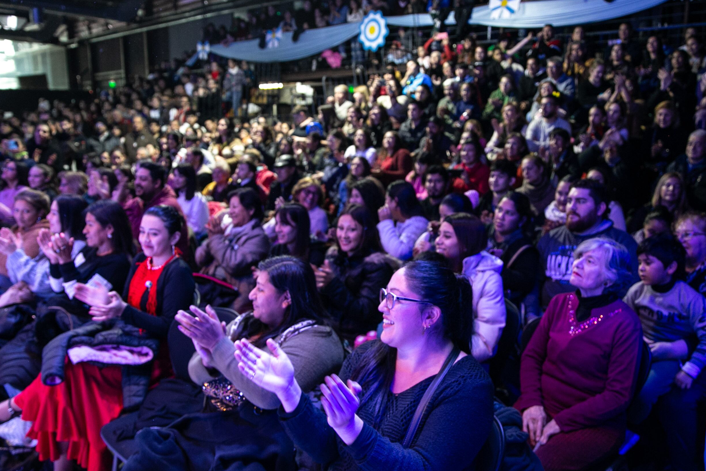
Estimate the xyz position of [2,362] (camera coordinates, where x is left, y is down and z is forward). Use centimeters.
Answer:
(167, 60, 268)

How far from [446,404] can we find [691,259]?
2.03m

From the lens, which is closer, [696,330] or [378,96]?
[696,330]

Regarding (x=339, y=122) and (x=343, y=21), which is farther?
(x=343, y=21)

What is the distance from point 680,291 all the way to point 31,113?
16.5 meters

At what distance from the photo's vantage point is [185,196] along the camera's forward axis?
473 centimetres

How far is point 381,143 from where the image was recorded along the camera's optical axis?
21.4ft

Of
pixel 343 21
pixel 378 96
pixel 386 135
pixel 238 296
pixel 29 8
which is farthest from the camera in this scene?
pixel 29 8

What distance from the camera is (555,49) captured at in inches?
264

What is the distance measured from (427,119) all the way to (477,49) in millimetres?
1335

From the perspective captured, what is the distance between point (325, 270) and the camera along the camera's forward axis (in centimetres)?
283

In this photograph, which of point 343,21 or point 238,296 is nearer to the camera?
point 238,296

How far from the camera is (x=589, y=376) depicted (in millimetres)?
2057

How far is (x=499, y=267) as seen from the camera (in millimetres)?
2519

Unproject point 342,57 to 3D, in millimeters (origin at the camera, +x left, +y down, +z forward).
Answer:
(193, -3417, 10667)

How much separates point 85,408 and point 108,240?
34.5 inches

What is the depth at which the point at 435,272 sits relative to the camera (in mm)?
1497

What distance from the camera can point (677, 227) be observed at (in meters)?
2.80

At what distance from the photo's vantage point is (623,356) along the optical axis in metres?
1.98

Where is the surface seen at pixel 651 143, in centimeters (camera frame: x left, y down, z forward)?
(-261, -80, 481)

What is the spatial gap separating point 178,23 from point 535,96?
42.8ft

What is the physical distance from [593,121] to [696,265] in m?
2.61

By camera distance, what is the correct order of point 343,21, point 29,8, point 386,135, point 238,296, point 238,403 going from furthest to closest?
point 29,8 > point 343,21 > point 386,135 > point 238,296 > point 238,403
